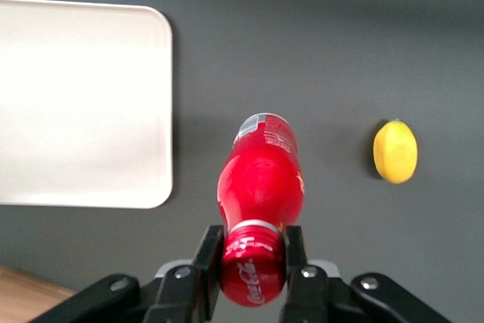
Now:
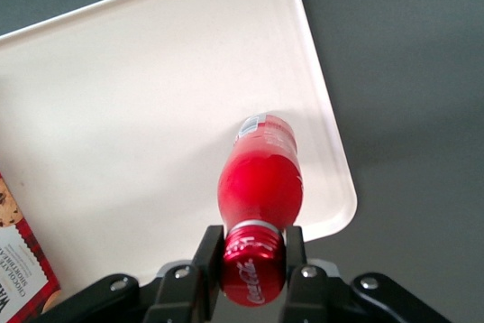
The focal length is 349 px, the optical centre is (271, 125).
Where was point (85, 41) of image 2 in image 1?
[25, 25]
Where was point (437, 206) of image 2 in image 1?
hidden
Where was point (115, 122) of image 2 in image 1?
[27, 84]
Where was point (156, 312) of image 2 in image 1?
on the gripper
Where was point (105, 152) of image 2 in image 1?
[12, 101]
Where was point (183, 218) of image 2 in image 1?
[51, 166]
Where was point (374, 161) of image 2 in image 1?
[193, 171]
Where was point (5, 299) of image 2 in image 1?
out of view
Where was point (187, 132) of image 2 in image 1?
[74, 108]
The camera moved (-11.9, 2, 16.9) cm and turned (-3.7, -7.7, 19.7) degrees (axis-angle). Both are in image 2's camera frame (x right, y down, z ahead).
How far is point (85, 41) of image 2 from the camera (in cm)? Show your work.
In image 1: (25, 25)
Lens distortion: small
With the camera's turn undone = (25, 25) rotated by (3.7, 7.7, -19.7) degrees = (66, 86)
Disparity in y = 86 − 41 = 45 px
Pixels from centre = 86 − 125 = -39 px
Depth = (focal length × move down − pixels from centre × move ahead) ÷ disparity = (349 × 2 − (-39) × 16.9) ÷ 45 = (698 − (-659.1)) ÷ 45 = 1357.1 ÷ 45 = 30.2 cm
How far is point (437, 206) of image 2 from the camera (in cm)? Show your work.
In image 1: hidden, so can't triangulate
Depth by eye ≈ 33.6 cm
